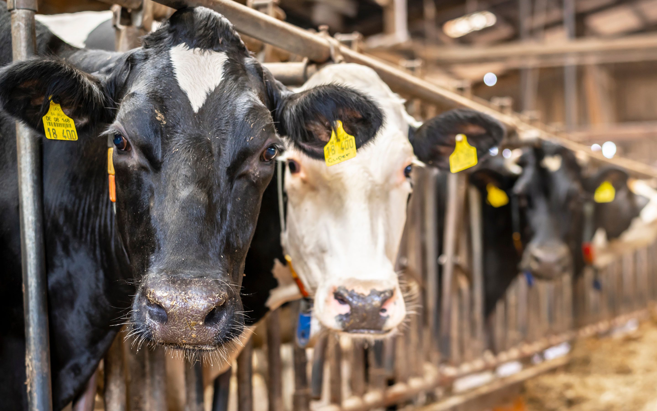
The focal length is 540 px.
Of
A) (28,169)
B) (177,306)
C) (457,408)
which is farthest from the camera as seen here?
(457,408)

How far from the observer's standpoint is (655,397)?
14.2 feet

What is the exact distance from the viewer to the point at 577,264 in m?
5.33

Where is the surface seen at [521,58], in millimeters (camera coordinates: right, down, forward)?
(2397, -1827, 6699)

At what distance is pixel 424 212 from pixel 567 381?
2175 millimetres

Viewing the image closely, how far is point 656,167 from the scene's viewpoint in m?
9.48

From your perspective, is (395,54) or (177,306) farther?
(395,54)

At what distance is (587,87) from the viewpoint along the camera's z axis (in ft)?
35.0

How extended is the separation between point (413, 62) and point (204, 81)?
78.9 inches

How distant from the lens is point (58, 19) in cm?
248

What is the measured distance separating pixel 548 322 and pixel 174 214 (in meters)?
5.10

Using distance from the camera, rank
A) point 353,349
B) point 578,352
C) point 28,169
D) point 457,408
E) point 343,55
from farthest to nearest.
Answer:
point 578,352
point 457,408
point 353,349
point 343,55
point 28,169

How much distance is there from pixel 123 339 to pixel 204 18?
3.69 ft

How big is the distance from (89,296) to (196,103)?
710 mm

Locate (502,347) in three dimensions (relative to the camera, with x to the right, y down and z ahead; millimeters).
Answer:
(1487, 1212, 4609)

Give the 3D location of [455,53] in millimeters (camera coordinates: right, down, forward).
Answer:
(1492, -1793, 6348)

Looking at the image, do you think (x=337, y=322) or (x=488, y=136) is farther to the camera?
(x=488, y=136)

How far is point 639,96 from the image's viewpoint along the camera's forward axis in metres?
12.7

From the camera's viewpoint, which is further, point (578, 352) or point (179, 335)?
point (578, 352)

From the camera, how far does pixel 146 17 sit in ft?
5.89

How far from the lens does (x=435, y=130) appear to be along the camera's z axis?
2.22 m

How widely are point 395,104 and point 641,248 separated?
705cm

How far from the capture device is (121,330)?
1727 mm
